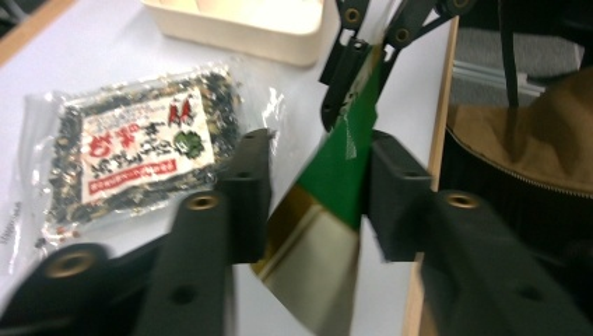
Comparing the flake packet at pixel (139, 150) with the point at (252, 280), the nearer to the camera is the point at (252, 280).
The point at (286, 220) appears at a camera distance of 99 millimetres.
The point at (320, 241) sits 96 millimetres from the camera.
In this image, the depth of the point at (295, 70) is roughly 352 millimetres.
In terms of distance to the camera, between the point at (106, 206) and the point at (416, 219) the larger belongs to the point at (106, 206).
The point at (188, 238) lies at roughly 65 millimetres from the camera.
